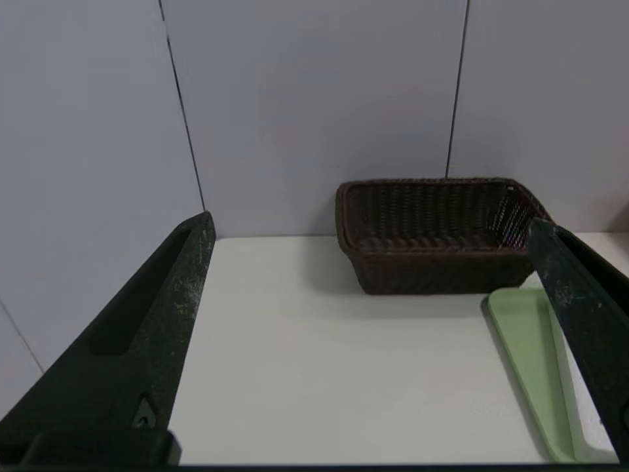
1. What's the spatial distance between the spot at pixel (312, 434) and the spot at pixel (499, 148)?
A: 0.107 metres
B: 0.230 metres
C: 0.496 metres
C
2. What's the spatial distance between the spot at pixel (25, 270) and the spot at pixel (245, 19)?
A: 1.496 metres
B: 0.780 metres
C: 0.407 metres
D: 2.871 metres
C
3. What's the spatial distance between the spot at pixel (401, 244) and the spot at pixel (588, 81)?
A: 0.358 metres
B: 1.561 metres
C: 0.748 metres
A
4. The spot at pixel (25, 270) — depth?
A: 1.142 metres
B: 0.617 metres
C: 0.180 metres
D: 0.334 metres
D
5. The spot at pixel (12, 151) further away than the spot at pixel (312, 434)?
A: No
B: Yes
A
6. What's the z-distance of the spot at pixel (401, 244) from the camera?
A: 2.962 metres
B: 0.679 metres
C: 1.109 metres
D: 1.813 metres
B
